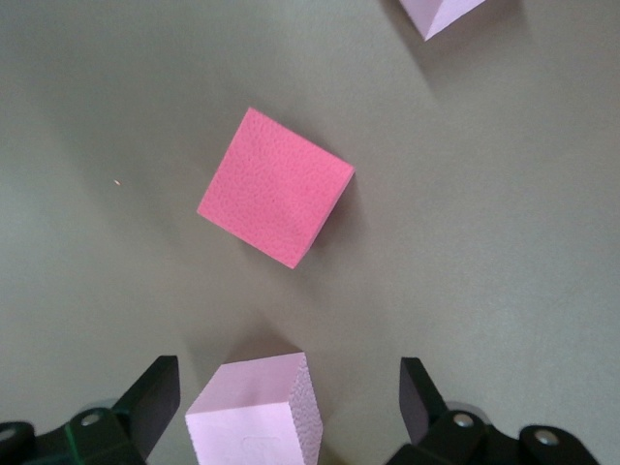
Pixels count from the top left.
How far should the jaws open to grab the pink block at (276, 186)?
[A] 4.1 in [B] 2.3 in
[B] 2.3 in

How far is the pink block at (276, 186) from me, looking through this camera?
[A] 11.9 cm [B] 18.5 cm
[B] 18.5 cm

